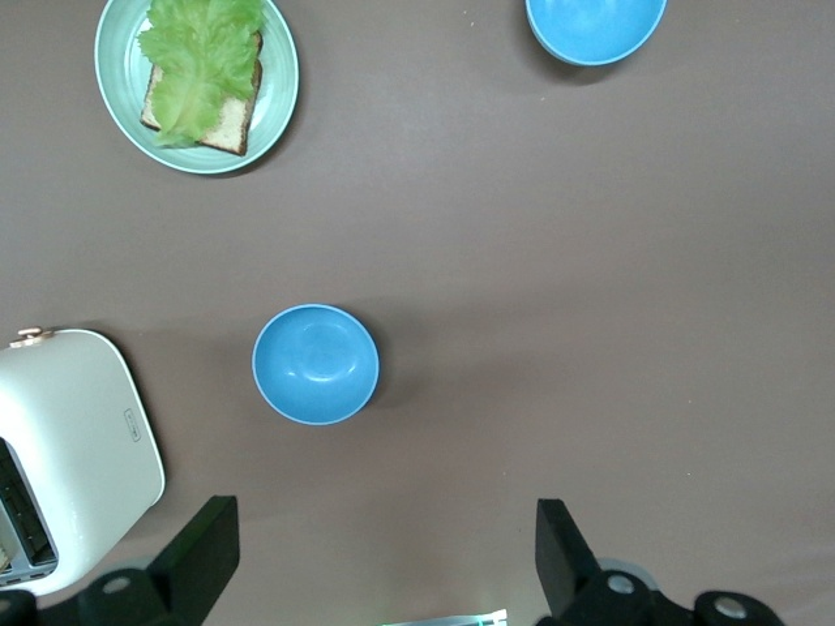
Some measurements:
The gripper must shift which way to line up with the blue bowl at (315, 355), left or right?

left

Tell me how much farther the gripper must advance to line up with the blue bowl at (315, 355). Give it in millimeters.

419 mm

